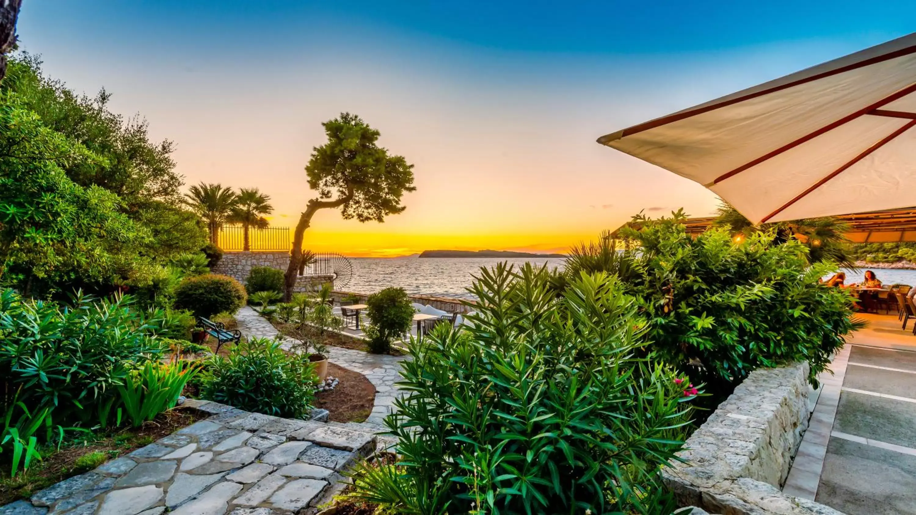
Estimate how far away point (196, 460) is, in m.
2.52
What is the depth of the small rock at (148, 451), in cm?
261.5
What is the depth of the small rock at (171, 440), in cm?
277.5
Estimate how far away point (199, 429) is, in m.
2.99
